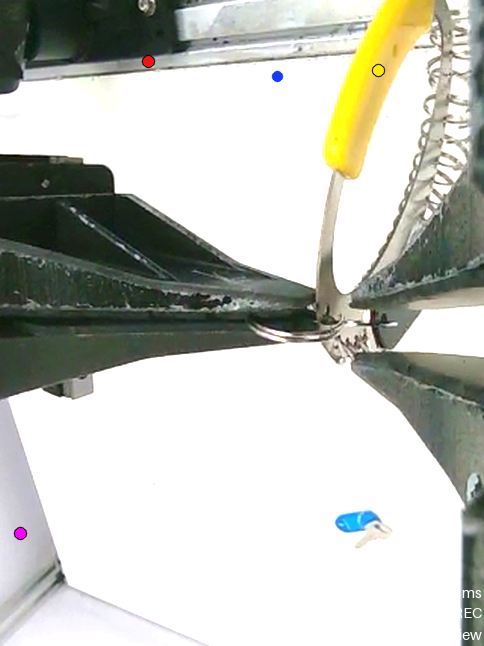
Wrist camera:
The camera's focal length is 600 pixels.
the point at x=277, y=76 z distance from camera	429 millimeters.
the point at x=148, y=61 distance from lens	483 millimeters.
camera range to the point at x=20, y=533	906 millimeters.
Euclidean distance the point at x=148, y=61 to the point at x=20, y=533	720 millimeters.
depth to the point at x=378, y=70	145 millimeters.
